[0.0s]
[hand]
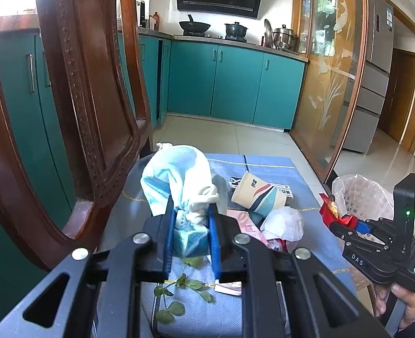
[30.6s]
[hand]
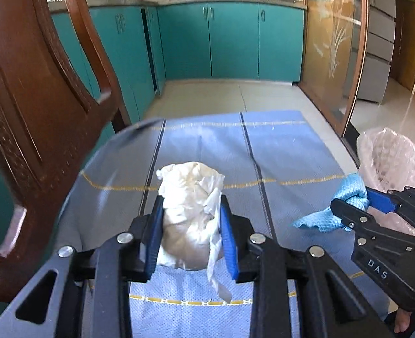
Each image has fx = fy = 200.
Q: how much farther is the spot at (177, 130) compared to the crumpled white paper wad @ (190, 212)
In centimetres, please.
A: 28.3 cm, approximately.
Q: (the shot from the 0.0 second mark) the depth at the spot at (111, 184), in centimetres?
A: Roughly 25.9 cm.
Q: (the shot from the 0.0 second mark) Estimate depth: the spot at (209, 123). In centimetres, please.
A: Depth: 185.9 cm.
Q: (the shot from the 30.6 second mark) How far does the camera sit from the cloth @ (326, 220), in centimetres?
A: Depth: 17.5 cm.
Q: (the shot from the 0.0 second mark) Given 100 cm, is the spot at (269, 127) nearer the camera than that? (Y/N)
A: N.
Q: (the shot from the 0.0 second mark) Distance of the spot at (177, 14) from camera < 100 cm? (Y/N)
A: N.
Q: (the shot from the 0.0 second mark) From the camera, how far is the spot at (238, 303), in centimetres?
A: 21.9 cm from the camera.
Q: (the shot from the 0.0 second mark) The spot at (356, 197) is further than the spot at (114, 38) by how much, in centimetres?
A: Depth difference is 17.7 cm.
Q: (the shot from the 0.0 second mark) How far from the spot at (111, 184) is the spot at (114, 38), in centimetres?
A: About 24.0 cm apart.
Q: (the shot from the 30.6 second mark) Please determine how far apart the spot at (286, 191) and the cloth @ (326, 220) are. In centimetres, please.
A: My estimate is 9.1 cm.
